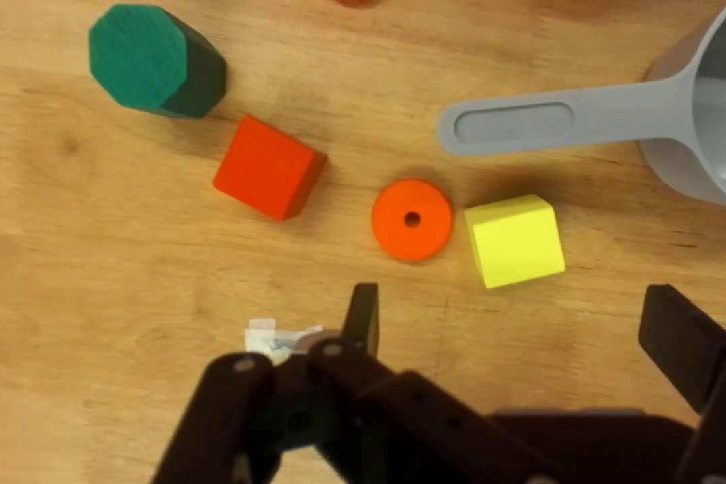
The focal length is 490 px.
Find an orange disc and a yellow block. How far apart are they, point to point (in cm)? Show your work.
Orange disc: pixel (393, 225), depth ≈ 22.0 cm
Yellow block: pixel (518, 245), depth ≈ 20.3 cm
Difference in the image plane ≈ 5.3 cm
Depth difference = 22.0 − 20.3 = 1.7 cm
Straight-line distance = √(difference in the image plane² + depth difference²) = √(5.3² + 1.7²) = 5.6 cm
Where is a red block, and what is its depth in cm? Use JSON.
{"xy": [263, 168], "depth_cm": 19.8}
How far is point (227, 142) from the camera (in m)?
0.225
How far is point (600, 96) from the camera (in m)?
0.167
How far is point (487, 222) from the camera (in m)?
0.202
